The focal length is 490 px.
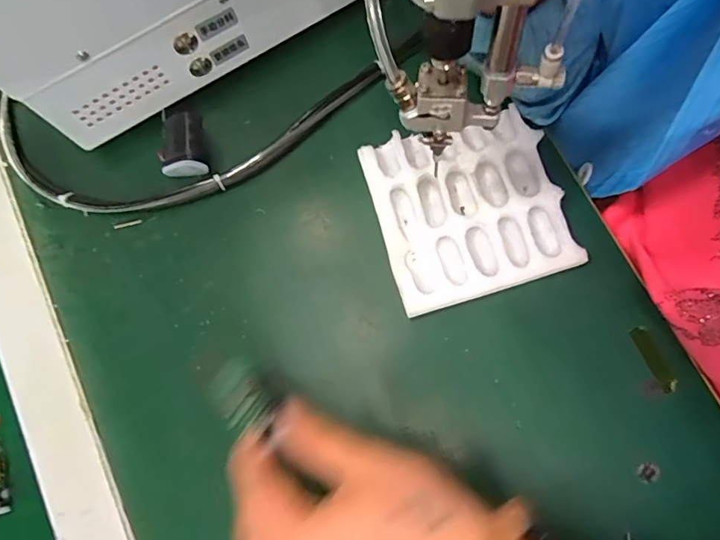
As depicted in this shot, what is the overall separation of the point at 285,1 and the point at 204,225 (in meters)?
0.175

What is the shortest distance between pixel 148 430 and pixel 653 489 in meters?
0.355

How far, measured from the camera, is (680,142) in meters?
0.265

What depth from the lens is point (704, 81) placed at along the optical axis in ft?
0.784

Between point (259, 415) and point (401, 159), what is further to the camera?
point (401, 159)

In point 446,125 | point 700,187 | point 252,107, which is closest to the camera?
point 446,125

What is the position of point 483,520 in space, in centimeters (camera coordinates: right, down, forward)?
(5.6, 11.3, 21.2)

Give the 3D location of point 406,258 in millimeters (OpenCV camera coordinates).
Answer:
(34, -8, 358)

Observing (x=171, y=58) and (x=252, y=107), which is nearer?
(x=171, y=58)

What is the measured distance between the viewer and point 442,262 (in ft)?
1.155

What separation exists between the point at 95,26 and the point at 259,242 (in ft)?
0.550

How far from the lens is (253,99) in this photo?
408 millimetres

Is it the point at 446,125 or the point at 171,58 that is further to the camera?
the point at 171,58

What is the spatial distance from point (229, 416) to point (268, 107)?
0.253m

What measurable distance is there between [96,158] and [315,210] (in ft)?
0.592

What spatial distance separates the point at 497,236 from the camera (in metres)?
0.345

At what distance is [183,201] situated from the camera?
39.0cm

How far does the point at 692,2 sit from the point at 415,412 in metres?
0.281

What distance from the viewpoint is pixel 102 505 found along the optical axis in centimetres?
34.2

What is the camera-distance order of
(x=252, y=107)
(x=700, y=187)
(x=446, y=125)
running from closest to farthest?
(x=446, y=125) < (x=700, y=187) < (x=252, y=107)

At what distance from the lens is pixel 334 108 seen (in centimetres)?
39.3

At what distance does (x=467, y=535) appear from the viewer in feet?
0.684

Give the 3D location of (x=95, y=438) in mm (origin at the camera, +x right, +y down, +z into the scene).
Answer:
(-189, 122, 353)
